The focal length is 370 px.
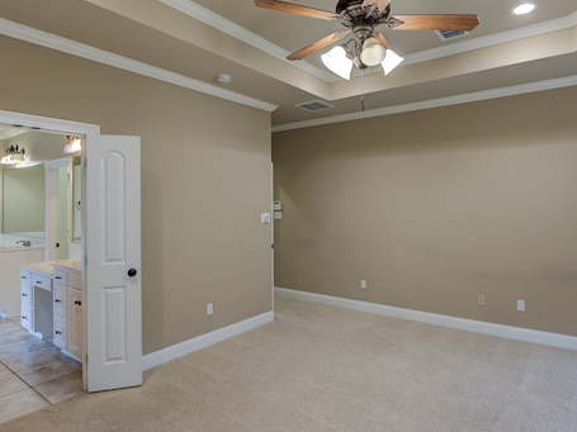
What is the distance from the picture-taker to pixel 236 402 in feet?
9.78

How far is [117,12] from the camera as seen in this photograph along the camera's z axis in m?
2.58

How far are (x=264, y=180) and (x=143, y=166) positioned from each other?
64.5 inches

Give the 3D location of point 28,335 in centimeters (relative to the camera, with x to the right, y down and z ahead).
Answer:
(-304, 139, 477)

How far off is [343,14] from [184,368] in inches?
130

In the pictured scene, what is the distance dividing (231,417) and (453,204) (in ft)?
11.0

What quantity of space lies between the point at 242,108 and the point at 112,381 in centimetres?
309

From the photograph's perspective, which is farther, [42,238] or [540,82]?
[42,238]

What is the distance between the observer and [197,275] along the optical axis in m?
4.11

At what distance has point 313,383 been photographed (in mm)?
3229

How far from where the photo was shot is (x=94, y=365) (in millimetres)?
3228

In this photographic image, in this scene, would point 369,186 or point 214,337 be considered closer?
point 214,337

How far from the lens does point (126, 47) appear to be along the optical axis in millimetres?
3133

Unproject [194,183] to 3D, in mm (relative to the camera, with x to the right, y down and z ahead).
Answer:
(-983, -364, 4042)

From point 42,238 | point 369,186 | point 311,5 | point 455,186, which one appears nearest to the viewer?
point 311,5

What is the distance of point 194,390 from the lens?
3.20 m

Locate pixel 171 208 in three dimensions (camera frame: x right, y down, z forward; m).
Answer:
(-1.16, -0.09, 3.85)

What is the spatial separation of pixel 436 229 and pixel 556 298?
1.46 m

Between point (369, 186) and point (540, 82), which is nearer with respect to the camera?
point (540, 82)

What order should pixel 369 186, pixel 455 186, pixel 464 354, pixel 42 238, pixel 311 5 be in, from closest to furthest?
pixel 311 5 < pixel 464 354 < pixel 455 186 < pixel 369 186 < pixel 42 238

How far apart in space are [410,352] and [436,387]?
2.37 ft

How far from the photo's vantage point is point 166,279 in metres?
3.84

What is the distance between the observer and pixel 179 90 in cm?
385
